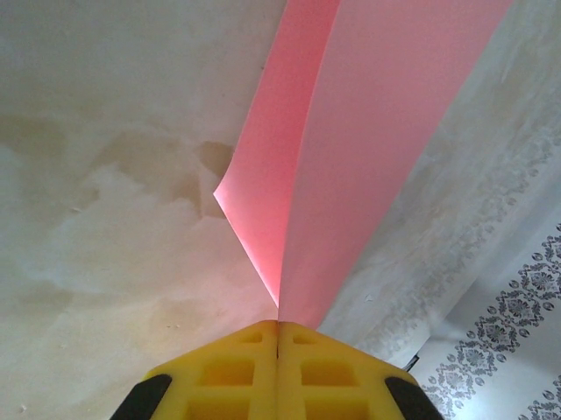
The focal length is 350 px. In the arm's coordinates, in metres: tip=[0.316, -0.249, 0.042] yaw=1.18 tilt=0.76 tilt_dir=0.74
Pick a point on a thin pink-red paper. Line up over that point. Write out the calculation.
Thin pink-red paper: pixel (363, 78)
Where the gripper would land: (221, 276)
Gap right in the image: about 0.052 m
Gap up in the image: about 0.050 m
Image right, in the arm's axes = (cos(yaw), sin(yaw)) = (cos(1.18), sin(1.18)) = (0.381, 0.925)
Image up, in the arm's axes = (-sin(yaw), cos(yaw)) = (-0.925, 0.381)
Move = gap right * image right + gap up * image up = 0.052 * (0.381, 0.925) + 0.050 * (-0.925, 0.381) = (-0.026, 0.067) m
New position = tip + move = (0.316, -0.249) + (-0.026, 0.067) = (0.290, -0.182) m
Distance to move = sqrt((-0.026)^2 + 0.067^2) = 0.072 m
Lined up to begin with (within 0.02 m)? 0.072 >= 0.02, so no
